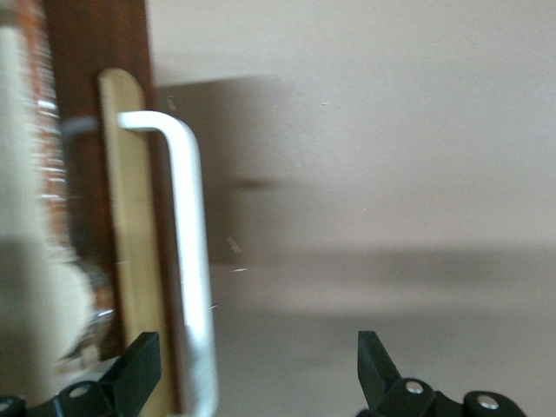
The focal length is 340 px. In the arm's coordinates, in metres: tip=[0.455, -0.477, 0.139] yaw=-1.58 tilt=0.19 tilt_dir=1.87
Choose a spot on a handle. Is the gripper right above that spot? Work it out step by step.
Handle: at (180, 138)
Going straight down, the gripper lands at: (298, 258)
Error right in the image ≈ -0.036 m
Error up in the image ≈ 0.098 m
Image right, in the arm's axes = (cos(yaw), sin(yaw)) = (cos(-1.58), sin(-1.58)) = (-0.009, -1.000)
Image up, in the arm's axes = (-sin(yaw), cos(yaw)) = (1.000, -0.009)
Move = error right × image right + error up × image up = -0.036 × (-0.009, -1.000) + 0.098 × (1.000, -0.009) = (0.098, 0.035) m
New position = tip + move = (0.455, -0.477) + (0.098, 0.035) = (0.553, -0.442) m
Length of the move = √(0.098² + 0.035²) = 0.104 m
Lined up (within 0.02 m)? 0.104 ≥ 0.02, so no
